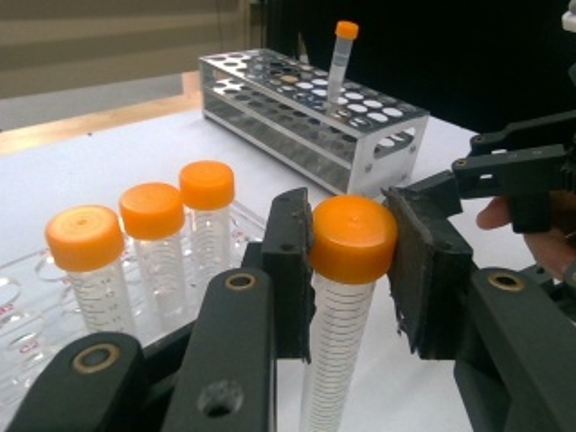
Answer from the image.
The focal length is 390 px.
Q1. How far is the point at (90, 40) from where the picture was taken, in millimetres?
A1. 1434 mm

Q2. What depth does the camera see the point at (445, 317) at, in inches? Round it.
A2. 3 in

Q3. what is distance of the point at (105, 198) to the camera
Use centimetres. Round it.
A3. 34 cm

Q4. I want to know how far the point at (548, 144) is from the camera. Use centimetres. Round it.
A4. 19 cm

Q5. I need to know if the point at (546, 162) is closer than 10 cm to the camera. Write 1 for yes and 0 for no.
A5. 0

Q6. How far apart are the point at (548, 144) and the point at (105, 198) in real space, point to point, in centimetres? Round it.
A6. 32 cm

